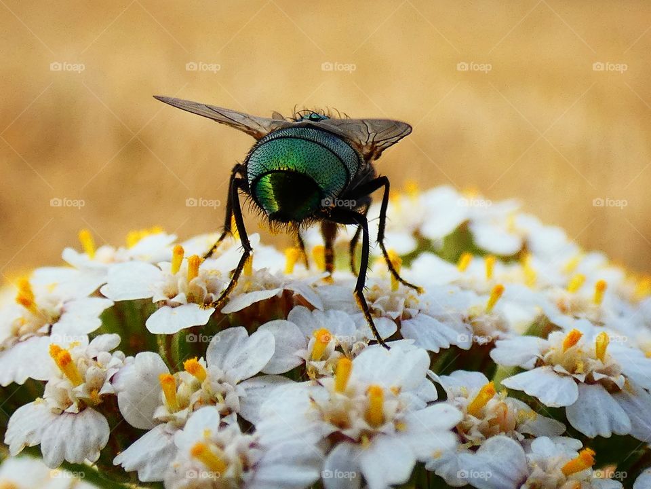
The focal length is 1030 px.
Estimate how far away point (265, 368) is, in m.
0.031
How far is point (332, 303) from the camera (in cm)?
3.5
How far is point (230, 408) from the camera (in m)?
0.029
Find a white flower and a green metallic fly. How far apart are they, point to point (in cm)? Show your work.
White flower: pixel (190, 394), depth ≈ 3.0 cm
Green metallic fly: pixel (309, 179), depth ≈ 3.3 cm
Gap across the image ≈ 0.7 cm
Depth gap = 3.3 - 3.0 = 0.3 cm
Total distance = √(gap across the image² + depth gap²) = √(0.7² + 0.3²) = 0.8 cm
